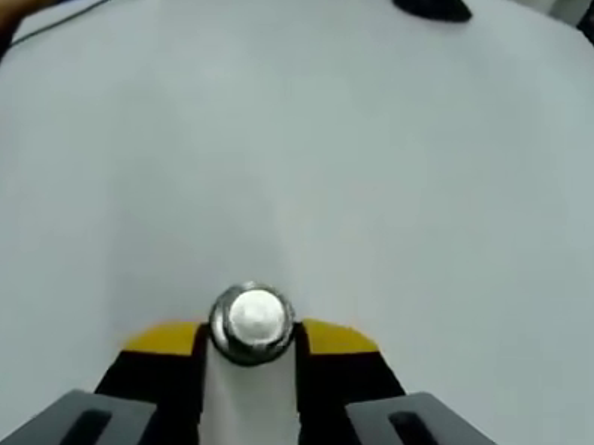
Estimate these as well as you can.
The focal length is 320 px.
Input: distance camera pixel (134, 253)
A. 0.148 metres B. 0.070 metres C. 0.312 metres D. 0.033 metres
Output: A
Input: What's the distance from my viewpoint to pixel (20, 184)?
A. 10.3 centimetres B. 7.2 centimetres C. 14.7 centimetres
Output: C
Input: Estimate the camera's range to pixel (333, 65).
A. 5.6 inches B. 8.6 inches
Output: B
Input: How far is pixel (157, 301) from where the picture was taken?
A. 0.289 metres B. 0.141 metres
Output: B
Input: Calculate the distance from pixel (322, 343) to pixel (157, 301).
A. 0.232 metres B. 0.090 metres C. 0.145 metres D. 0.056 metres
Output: B
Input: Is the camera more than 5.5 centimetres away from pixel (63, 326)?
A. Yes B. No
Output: A
